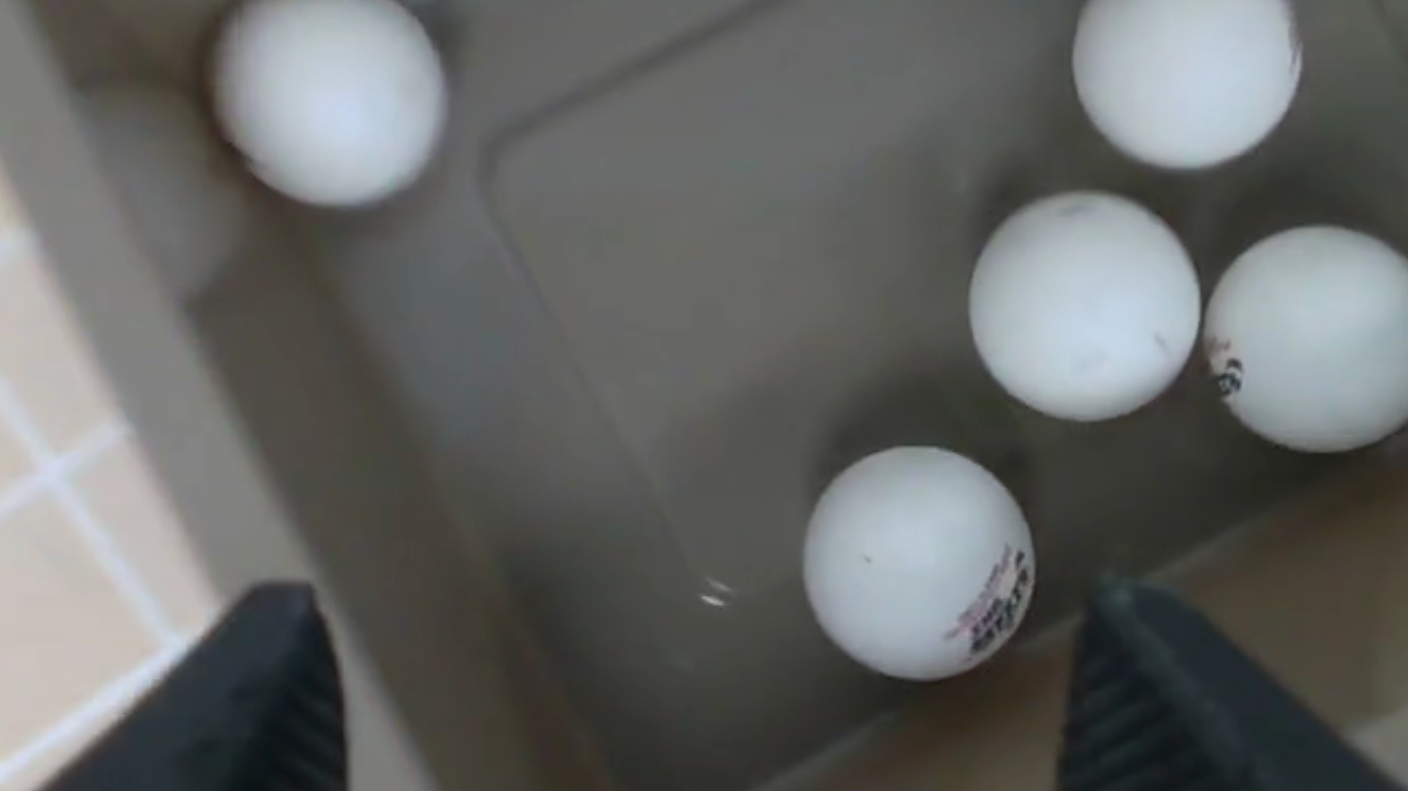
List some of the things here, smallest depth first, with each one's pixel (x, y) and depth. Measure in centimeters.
white ping pong ball: [919, 562]; 33.0 cm
white ping pong ball: [1085, 307]; 33.5 cm

